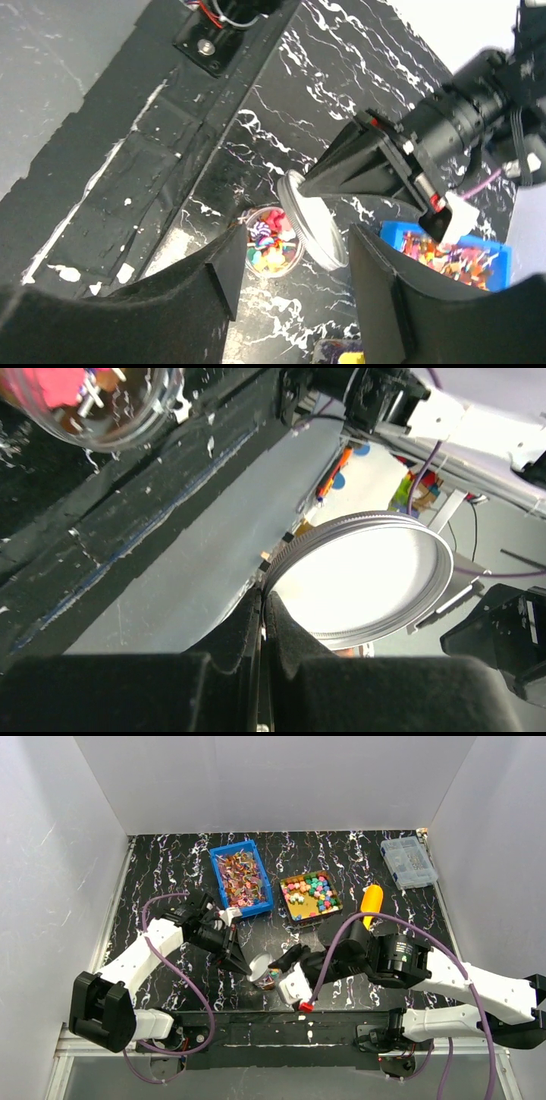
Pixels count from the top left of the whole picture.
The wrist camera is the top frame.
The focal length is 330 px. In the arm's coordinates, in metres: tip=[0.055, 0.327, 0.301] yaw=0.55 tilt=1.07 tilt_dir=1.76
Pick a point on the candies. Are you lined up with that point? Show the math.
Candies: pixel (269, 244)
Spot straight below the gripper: (163, 220)
Offset right in the image ~ 0.115 m
Offset up in the image ~ -0.032 m
Image right, in the arm's axes = (cos(yaw), sin(yaw)) = (cos(0.55), sin(0.55)) = (0.853, 0.523)
Image up, in the arm's axes = (-sin(yaw), cos(yaw)) = (-0.523, 0.853)
Move = offset right * image right + offset up * image up = 0.115 * (0.853, 0.523) + (-0.032) * (-0.523, 0.853) = (0.115, 0.033) m
New position = tip + move = (0.055, 0.327) + (0.115, 0.033) = (0.170, 0.360) m
Distance to move = sqrt(0.115**2 + 0.033**2) = 0.120 m
Lined up (within 0.02 m)? 0.120 >= 0.02, so no
